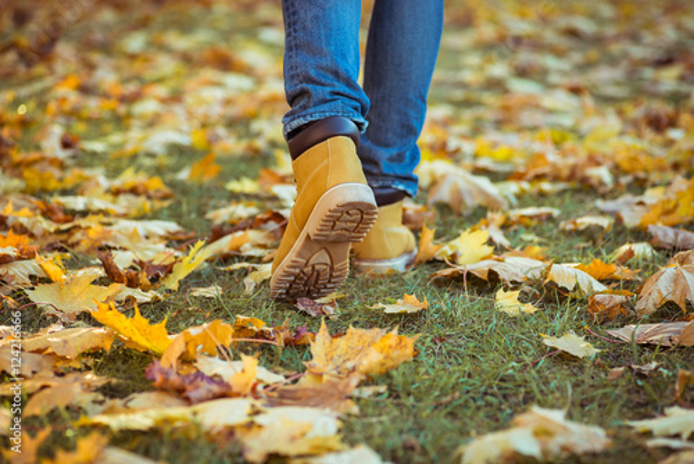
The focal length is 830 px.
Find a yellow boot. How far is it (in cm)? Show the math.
Pixel: (322, 220)
Opposite edges: (300, 296), (347, 136)
Size in the image = sqrt((347 - 300)**2 + (296 - 136)**2) = 167 px
Real size ~ 23.3 cm
Distance from the camera = focal length * real size / size in the image = 830 * 23.3 / 167 = 115.8 cm
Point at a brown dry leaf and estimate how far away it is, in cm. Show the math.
Pixel: (500, 268)
Opposite edges: (432, 274), (546, 267)
Size in the image = sqrt((546 - 432)**2 + (274 - 267)**2) = 114 px
Real size ~ 18.1 cm
Distance from the camera = focal length * real size / size in the image = 830 * 18.1 / 114 = 131.8 cm
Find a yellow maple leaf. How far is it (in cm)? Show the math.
Pixel: (358, 353)
Opposite edges: (306, 364), (414, 346)
Size in the image = sqrt((414 - 306)**2 + (364 - 346)**2) = 109 px
Real size ~ 14.0 cm
Distance from the camera = focal length * real size / size in the image = 830 * 14.0 / 109 = 106.6 cm
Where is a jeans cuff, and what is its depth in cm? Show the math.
Pixel: (324, 116)
Opposite edges: (285, 122), (364, 118)
Size in the image = sqrt((364 - 285)**2 + (122 - 118)**2) = 79 px
Real size ~ 11.1 cm
Distance from the camera = focal length * real size / size in the image = 830 * 11.1 / 79 = 116.6 cm
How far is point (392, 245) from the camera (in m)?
1.399
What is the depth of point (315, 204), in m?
1.150
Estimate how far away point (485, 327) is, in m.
1.190
